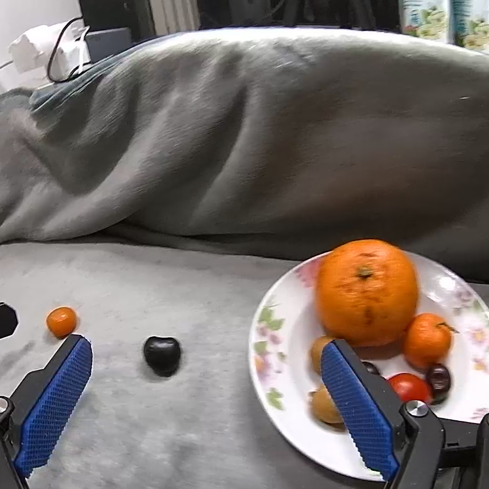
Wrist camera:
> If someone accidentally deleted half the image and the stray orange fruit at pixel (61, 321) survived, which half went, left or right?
right
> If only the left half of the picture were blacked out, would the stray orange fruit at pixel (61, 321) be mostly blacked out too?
yes
